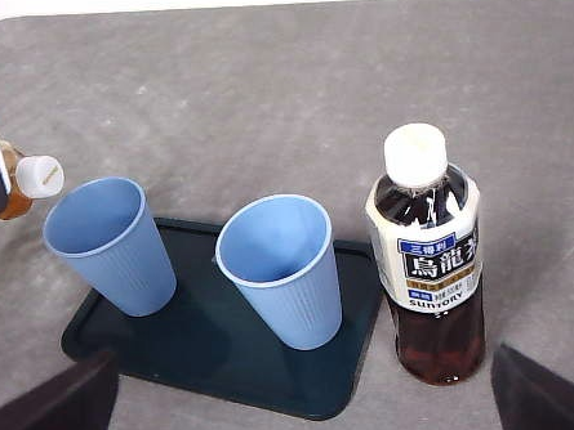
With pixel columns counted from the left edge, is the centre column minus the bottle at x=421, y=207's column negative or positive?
Negative.

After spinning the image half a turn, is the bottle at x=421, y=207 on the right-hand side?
No.

